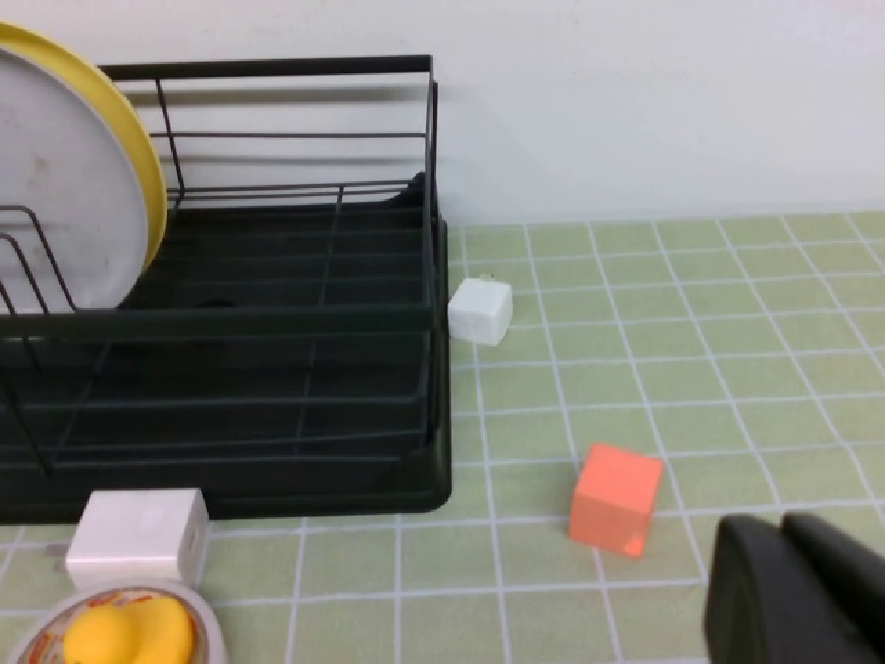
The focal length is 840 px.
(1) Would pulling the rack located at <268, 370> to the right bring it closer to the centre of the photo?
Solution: Yes.
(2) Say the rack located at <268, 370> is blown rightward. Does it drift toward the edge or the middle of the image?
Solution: The middle.
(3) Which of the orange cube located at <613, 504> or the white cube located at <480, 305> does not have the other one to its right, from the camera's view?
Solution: The orange cube.
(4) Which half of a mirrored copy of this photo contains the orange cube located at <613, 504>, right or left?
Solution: Left.
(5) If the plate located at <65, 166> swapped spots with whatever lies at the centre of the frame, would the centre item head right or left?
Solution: Left.
